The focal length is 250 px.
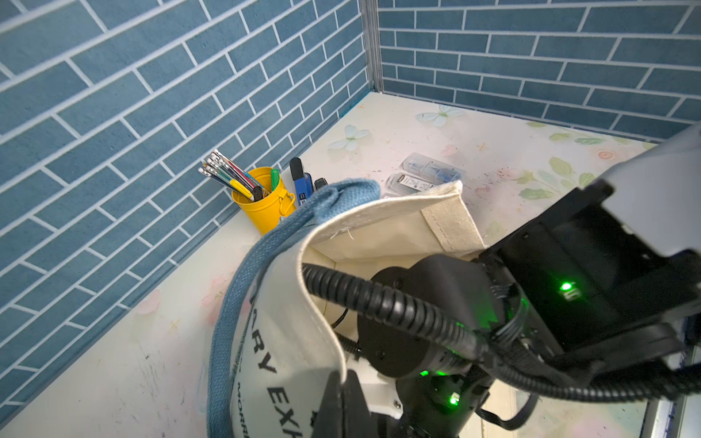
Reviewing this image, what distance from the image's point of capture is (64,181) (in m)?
0.39

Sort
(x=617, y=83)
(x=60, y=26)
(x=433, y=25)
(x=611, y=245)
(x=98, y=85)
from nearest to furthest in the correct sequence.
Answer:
1. (x=611, y=245)
2. (x=60, y=26)
3. (x=98, y=85)
4. (x=617, y=83)
5. (x=433, y=25)

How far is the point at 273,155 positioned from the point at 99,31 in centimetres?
34.2

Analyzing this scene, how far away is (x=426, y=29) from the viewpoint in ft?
2.06

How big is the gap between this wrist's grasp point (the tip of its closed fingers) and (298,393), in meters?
0.02

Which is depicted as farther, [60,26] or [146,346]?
[146,346]

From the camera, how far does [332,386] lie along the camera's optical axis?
0.08 m

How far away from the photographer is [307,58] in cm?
60.3

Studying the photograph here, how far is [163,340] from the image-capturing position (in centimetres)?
44.8

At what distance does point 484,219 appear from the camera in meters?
0.45

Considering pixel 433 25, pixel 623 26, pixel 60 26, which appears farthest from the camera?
pixel 433 25

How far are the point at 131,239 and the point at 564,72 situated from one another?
946mm

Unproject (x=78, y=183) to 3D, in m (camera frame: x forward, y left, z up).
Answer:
(0.398, 0.430, 0.080)

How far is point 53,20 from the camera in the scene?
1.046 feet

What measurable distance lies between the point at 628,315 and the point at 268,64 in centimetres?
64.8

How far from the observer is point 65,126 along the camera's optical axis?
364mm

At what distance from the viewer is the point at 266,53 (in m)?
0.53

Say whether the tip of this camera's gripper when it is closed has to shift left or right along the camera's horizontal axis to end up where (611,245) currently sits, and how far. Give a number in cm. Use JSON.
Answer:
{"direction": "right", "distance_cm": 13.3}

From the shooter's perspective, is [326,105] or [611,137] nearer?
[611,137]

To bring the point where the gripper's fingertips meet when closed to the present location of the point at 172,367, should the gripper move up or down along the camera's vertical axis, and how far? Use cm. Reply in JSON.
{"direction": "down", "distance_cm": 16.0}

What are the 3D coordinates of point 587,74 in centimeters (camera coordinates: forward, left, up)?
(49.9, -49.8, 30.6)

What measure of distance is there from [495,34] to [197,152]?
0.70 meters

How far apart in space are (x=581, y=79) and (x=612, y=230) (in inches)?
23.95

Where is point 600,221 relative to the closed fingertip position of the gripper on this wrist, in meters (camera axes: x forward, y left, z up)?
(0.029, -0.131, 0.057)

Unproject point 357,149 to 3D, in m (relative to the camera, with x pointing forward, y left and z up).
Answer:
(0.644, -0.039, 0.209)

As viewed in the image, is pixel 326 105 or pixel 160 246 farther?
pixel 326 105

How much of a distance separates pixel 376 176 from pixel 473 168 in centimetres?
20.8
